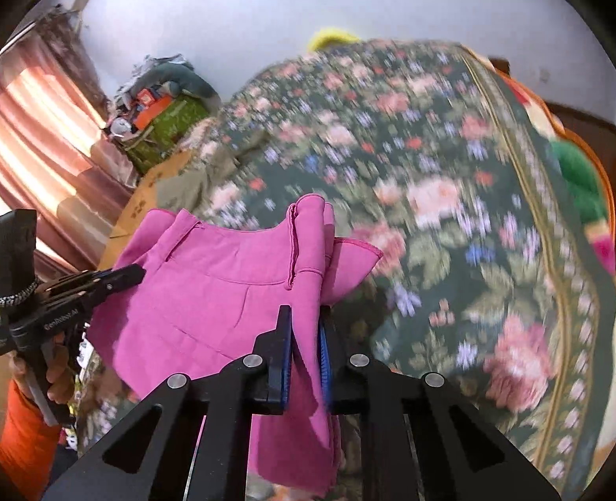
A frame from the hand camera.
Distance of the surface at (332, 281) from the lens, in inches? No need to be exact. 5
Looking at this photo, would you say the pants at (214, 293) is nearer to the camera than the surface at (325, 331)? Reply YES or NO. NO.
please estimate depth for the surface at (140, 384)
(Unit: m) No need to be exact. 0.13
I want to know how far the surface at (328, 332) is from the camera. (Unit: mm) 96
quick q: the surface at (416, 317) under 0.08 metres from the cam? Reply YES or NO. NO.
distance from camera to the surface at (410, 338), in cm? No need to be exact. 15
